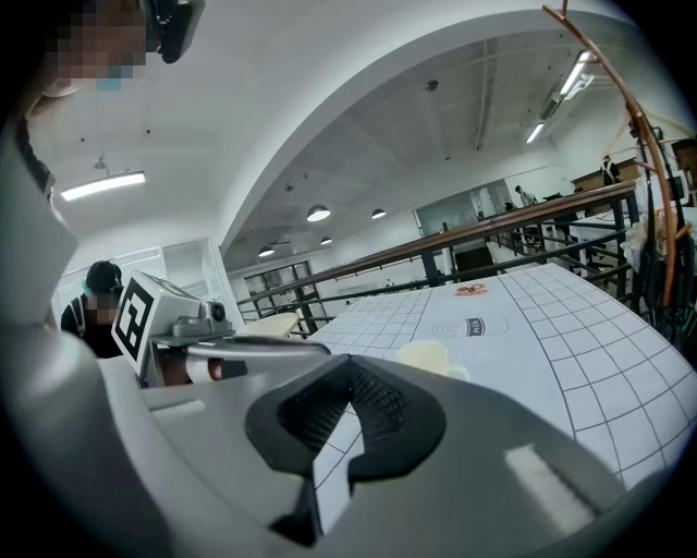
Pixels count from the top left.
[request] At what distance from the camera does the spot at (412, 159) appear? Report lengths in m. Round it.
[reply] 2.9
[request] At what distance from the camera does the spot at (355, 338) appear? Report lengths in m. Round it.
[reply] 0.5
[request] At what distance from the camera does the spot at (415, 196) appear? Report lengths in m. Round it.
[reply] 3.4
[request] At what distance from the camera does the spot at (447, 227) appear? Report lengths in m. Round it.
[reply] 3.4
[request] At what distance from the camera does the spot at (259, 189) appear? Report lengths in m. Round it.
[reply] 1.3
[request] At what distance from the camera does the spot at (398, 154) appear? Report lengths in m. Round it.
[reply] 2.6
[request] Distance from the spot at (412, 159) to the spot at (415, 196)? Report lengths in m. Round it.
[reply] 0.8
